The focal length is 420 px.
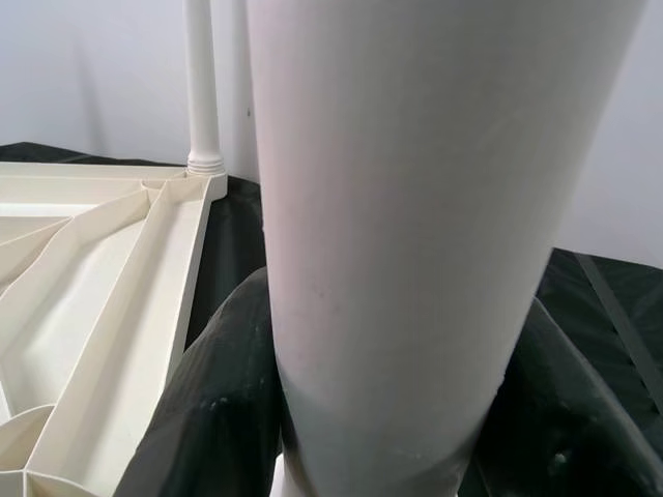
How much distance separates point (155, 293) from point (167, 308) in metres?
0.03

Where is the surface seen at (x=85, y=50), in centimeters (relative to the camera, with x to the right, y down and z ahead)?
(-38.4, -30.3, 64.6)

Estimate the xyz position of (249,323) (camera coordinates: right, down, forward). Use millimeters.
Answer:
(-13, 12, 64)

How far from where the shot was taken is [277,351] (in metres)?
0.06

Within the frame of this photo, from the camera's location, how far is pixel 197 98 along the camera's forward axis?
53.4cm

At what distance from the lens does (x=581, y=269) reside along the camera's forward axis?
520mm

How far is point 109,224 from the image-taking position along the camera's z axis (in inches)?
18.38

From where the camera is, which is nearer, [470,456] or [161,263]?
[470,456]

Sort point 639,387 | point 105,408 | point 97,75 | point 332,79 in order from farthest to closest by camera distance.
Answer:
point 97,75
point 639,387
point 105,408
point 332,79

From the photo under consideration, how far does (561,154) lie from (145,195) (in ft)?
1.77

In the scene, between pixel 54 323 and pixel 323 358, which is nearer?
pixel 323 358

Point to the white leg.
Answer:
(414, 228)

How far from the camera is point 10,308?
30.7cm

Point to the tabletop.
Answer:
(92, 280)

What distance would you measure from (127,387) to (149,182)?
13.54 inches

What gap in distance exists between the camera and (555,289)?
0.48 metres

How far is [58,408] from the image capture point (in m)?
0.22

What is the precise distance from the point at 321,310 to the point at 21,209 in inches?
21.08

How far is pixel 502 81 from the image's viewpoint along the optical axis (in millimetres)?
46
